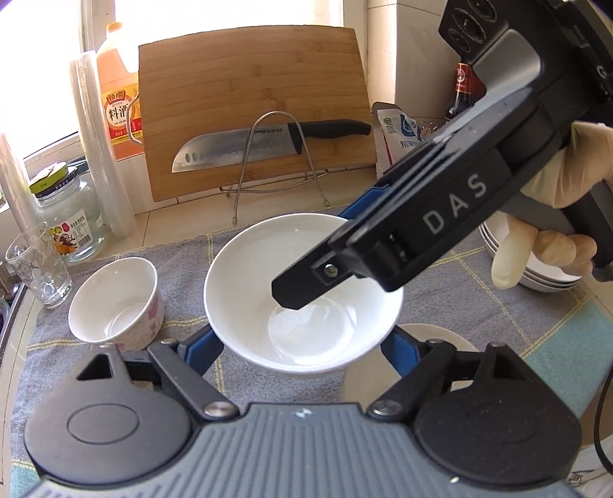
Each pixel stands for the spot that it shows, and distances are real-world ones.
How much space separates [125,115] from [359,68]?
0.395m

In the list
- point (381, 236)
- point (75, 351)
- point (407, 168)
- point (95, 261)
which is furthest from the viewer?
point (95, 261)

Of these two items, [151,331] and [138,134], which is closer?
[151,331]

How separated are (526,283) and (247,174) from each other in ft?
1.322

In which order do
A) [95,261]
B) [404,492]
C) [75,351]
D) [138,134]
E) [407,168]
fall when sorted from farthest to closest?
1. [138,134]
2. [95,261]
3. [75,351]
4. [407,168]
5. [404,492]

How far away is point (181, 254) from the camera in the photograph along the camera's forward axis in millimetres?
353

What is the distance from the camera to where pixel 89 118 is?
280mm

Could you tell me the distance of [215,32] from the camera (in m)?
0.316

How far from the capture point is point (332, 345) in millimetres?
142

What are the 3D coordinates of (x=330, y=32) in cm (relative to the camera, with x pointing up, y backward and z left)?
(37.5, -36.3, -4.6)

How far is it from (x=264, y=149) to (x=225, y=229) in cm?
12.7

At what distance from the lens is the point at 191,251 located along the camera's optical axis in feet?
1.171

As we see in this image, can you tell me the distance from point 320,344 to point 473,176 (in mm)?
110

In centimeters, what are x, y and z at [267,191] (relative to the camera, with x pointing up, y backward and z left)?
(11.2, -47.3, 6.0)

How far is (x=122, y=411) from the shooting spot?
0.049m

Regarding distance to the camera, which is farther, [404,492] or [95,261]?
[95,261]

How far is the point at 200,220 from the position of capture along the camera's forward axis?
42.3 cm

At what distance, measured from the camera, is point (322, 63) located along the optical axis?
0.377 m

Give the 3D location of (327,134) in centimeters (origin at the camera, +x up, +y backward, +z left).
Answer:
(18.3, -39.4, -3.6)

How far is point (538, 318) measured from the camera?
24.5 centimetres

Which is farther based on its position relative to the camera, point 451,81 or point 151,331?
point 451,81

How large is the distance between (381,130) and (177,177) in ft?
1.173

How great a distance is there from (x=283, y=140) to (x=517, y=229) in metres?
0.343
